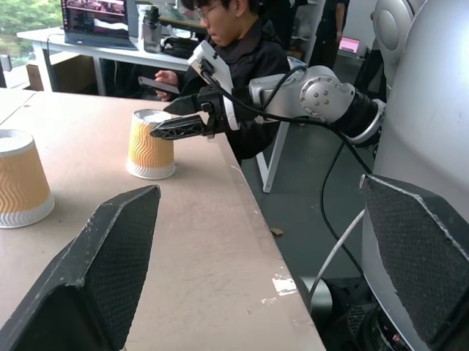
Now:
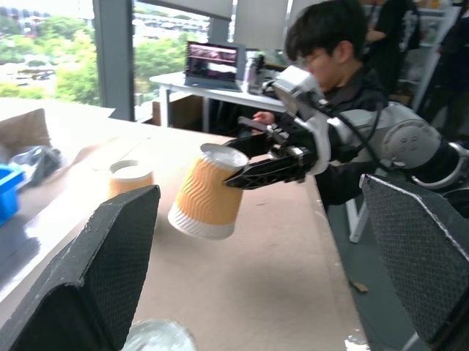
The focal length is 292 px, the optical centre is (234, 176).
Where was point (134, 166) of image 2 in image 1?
[10, 137]
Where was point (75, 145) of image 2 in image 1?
out of view
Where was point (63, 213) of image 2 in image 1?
out of view
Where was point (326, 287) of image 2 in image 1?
[249, 235]
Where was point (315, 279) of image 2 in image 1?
[238, 230]
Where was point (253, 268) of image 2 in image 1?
[176, 230]
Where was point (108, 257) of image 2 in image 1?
on the gripper
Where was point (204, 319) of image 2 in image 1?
hidden
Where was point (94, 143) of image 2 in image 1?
out of view
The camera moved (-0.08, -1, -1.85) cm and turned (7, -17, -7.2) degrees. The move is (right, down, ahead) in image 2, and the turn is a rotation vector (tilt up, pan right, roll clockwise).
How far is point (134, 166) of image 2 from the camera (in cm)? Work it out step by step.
Same point in image 1: (10, 137)
Lens distortion: small
Without the rotation = (10, 137) rotated by (-7, 17, 7.2) degrees = (130, 158)
Disparity in y = 158 - 166 = -8 px, too small to triangulate
Depth by eye ≈ 37.7 cm
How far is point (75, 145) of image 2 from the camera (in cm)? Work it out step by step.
Same point in image 1: out of view, so can't triangulate
Depth by eye ≈ 55.2 cm
